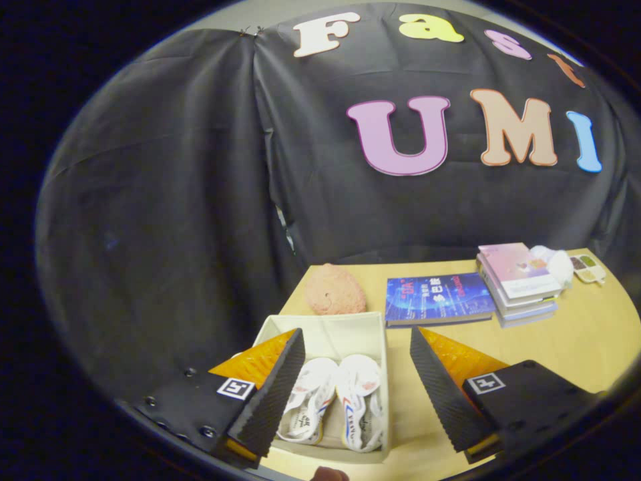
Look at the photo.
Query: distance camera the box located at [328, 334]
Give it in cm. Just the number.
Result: 35.3
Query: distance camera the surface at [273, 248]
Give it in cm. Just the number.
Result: 85.9
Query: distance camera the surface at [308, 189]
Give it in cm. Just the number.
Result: 80.4
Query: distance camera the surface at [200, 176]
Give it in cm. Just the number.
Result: 60.7
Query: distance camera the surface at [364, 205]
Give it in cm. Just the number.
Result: 76.3
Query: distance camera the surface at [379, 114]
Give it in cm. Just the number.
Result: 58.7
